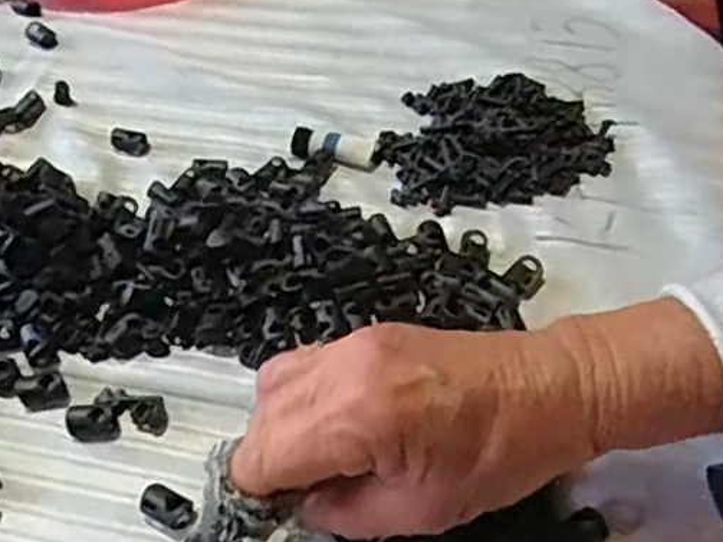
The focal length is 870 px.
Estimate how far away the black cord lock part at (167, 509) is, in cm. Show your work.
Opposite edges: (141, 493), (192, 523)
Real size: about 2.3 cm
Apparent size = sqrt((192 - 141)^2 + (523 - 493)^2) = 59 px
Distance from the camera = focal length * real size / apparent size = 870 * 2.3 / 59 = 33.9 cm
